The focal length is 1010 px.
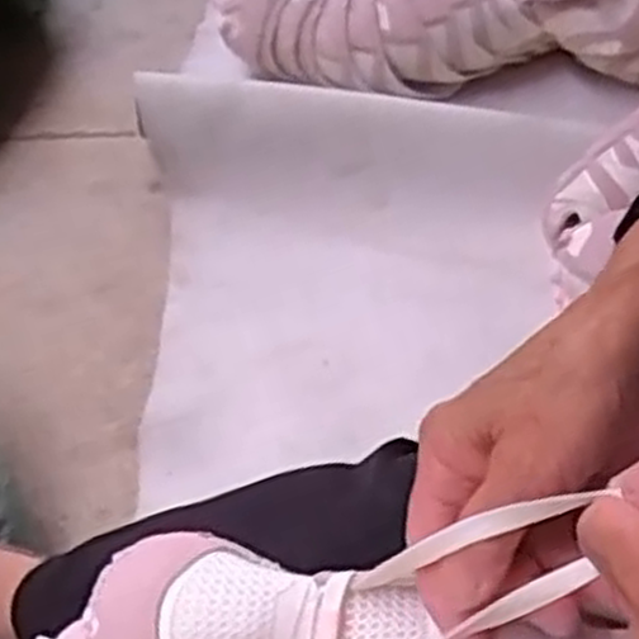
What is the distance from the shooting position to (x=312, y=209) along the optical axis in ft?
3.725

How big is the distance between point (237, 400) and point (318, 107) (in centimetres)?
41.1

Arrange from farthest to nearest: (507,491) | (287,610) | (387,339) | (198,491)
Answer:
(387,339) → (198,491) → (287,610) → (507,491)

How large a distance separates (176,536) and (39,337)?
0.683m

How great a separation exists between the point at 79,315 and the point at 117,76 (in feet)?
1.511

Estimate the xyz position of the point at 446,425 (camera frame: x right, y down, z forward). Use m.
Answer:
(0.045, 0.037, 0.349)

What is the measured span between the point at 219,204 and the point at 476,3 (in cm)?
42.1

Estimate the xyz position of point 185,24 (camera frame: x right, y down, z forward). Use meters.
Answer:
(-0.190, -0.426, 1.516)

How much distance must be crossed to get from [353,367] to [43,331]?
12.68 inches

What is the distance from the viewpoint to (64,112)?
133.1cm

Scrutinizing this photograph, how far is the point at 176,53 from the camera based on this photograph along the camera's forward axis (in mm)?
1479

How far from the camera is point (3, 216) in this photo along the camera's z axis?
119.5 cm

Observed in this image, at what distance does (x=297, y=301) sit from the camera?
1049 mm

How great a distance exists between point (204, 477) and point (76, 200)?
45.8 centimetres

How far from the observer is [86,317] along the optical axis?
1.076 metres

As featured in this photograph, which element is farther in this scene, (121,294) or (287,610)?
(121,294)

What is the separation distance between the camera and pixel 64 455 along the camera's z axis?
3.054ft

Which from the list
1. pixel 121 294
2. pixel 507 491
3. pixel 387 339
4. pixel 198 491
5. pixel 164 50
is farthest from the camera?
pixel 164 50

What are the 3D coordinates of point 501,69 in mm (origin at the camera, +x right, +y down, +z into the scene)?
(239, -328, 1314)

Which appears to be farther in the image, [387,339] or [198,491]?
[387,339]

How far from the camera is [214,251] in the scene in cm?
110.4

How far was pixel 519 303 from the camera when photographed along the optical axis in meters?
1.006

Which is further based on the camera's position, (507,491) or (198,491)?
(198,491)
